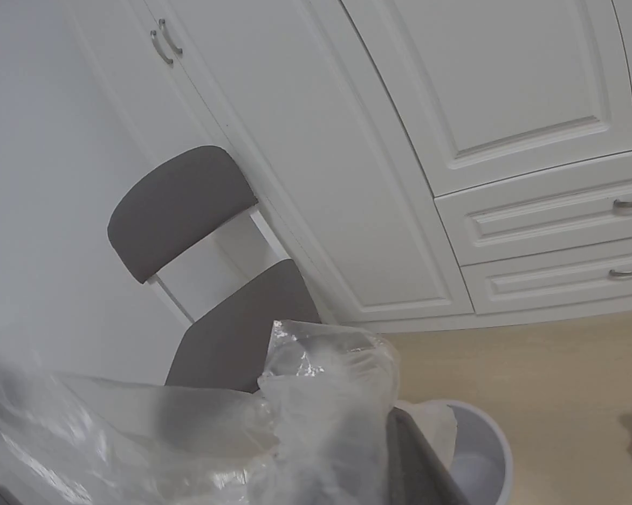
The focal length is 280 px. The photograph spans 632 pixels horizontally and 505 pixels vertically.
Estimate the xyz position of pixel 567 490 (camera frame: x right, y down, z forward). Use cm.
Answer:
(44.1, 44.6, 27.5)

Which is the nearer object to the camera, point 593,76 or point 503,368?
point 593,76

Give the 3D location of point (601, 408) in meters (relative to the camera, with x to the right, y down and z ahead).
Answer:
(0.575, 0.325, 0.336)

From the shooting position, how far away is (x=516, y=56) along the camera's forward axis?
0.998 ft

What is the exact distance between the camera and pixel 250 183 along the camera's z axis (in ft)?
2.39

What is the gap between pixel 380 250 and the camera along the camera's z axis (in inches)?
26.73

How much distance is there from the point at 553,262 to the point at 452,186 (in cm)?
28.8

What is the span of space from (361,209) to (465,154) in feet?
0.85

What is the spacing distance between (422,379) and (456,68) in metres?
0.73

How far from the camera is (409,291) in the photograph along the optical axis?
0.72 m

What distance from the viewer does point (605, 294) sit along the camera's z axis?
43.1cm

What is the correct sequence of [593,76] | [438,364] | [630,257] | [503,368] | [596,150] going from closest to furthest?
[593,76] → [596,150] → [630,257] → [503,368] → [438,364]

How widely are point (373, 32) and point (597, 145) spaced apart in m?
0.42

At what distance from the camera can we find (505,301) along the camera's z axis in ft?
1.94

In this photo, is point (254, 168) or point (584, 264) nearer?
point (584, 264)

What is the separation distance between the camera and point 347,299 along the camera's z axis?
2.848 feet

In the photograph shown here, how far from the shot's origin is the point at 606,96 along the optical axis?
0.26m

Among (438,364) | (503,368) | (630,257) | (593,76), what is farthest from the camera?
(438,364)

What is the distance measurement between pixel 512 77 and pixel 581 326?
619 millimetres

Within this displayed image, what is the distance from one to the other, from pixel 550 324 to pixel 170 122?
1.18 meters

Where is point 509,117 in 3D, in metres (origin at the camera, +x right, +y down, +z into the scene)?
(0.307, -0.230, 0.365)

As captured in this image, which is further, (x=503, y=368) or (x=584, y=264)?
(x=503, y=368)

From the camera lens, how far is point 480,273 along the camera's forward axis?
57.8cm
